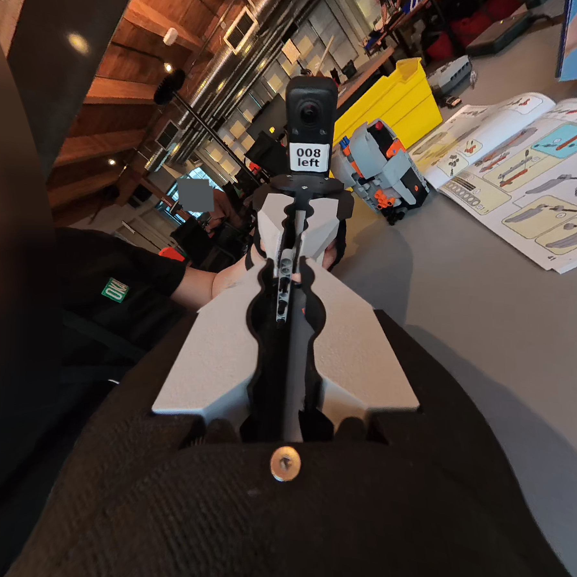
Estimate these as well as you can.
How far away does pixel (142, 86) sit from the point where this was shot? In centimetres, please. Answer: 488.2
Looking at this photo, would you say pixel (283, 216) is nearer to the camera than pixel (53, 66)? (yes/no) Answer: yes
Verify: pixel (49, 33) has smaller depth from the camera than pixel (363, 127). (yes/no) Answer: no
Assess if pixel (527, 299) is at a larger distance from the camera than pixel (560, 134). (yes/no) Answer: no
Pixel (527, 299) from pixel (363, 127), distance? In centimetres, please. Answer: 22.0
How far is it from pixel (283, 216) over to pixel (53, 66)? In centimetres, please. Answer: 392.3
